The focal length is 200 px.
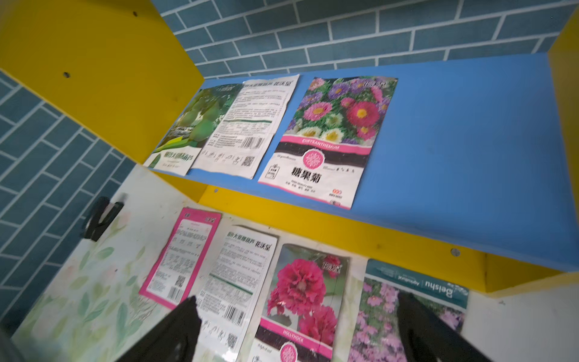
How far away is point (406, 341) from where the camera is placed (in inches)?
3.18

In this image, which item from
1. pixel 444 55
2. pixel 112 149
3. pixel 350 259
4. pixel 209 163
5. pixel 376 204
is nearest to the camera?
pixel 376 204

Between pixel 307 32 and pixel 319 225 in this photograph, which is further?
pixel 307 32

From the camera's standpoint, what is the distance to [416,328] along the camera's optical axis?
0.072 meters

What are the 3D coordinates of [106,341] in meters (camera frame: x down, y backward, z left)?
(0.259, -0.369, 0.339)

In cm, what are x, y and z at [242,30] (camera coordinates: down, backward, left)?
(-34.7, -48.3, 12.0)

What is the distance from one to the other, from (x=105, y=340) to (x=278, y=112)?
0.488 metres

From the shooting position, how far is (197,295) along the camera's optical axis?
0.351 m

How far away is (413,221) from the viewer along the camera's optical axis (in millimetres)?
169

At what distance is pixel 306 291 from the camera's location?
0.985ft

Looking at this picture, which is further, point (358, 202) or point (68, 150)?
point (68, 150)

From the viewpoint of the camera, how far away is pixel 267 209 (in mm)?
385

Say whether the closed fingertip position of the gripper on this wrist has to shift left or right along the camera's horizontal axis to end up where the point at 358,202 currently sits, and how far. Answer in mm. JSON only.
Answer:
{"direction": "right", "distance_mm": 62}

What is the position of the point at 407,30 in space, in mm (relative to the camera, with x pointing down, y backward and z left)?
(-273, -377, -214)

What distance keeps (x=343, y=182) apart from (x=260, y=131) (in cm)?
14.1

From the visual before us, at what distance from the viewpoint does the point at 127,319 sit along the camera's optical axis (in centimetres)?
37.6

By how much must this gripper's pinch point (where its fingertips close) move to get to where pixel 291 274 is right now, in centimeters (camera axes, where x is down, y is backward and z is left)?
(7.6, -22.4, 0.1)

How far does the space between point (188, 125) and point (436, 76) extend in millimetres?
355

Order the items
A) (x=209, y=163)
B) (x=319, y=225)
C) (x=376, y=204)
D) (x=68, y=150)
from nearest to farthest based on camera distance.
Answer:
(x=376, y=204) < (x=209, y=163) < (x=319, y=225) < (x=68, y=150)

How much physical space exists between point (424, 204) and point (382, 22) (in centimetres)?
37.1

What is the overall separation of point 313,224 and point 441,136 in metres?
0.210

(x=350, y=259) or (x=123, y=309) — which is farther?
(x=123, y=309)

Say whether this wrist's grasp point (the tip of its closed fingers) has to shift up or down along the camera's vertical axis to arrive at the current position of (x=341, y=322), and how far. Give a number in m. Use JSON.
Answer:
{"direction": "down", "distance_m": 0.116}

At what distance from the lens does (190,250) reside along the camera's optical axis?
402 millimetres

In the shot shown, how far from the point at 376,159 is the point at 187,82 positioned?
366mm

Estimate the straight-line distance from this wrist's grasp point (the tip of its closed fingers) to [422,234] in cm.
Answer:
13.2

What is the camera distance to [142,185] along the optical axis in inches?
22.13
